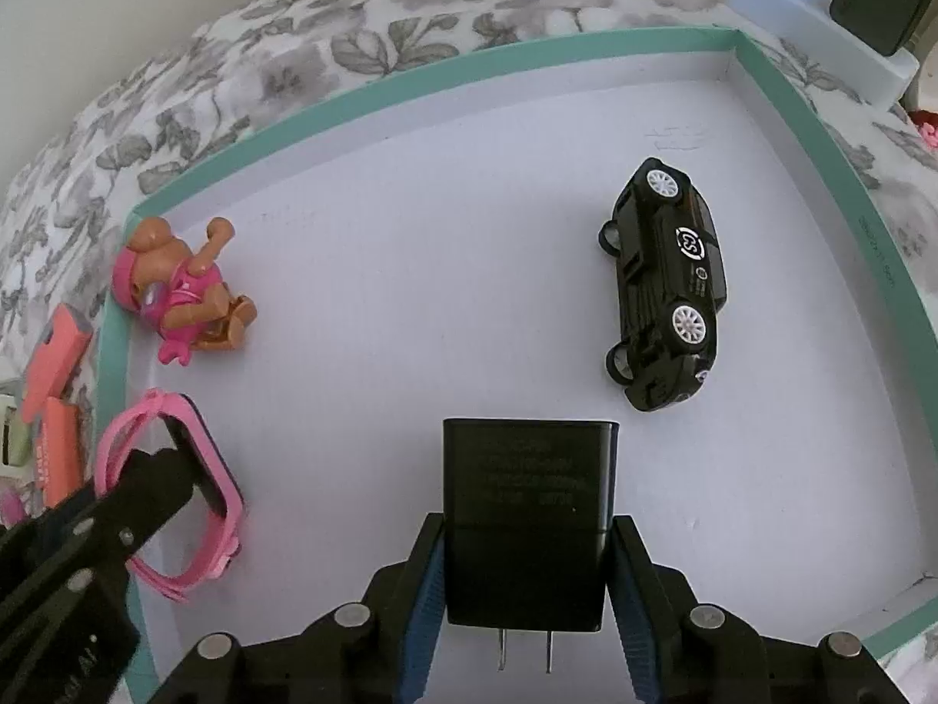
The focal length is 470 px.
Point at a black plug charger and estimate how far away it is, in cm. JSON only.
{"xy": [525, 486], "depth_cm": 10.5}
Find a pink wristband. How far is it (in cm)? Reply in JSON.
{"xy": [120, 438], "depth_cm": 10.6}
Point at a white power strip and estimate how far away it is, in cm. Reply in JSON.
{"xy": [850, 63], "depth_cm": 15.5}
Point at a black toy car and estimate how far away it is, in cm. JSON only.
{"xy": [662, 233], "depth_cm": 11.7}
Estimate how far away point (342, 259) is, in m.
0.161
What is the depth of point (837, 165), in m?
0.126
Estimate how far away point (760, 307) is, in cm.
14.1
